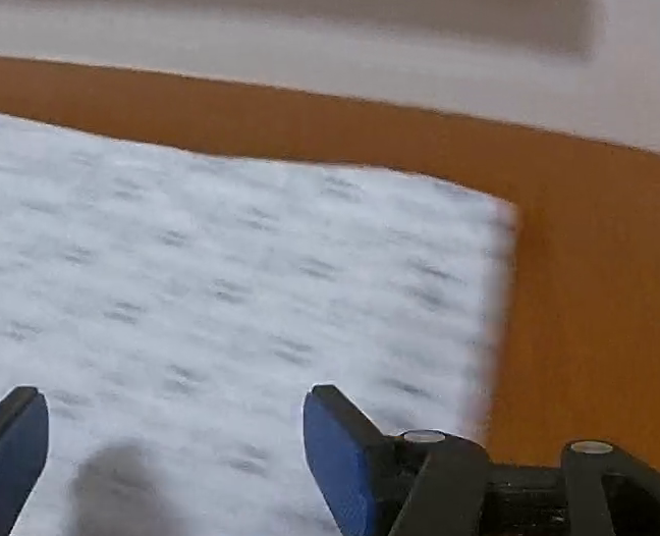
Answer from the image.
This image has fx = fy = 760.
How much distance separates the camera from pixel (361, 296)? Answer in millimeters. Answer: 231 millimeters
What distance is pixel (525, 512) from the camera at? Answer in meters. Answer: 0.095 meters
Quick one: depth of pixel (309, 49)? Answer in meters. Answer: 0.372 meters
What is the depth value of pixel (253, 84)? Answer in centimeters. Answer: 38.5 centimeters
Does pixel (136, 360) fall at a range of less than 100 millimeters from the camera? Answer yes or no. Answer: no
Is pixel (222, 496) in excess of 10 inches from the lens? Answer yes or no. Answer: no
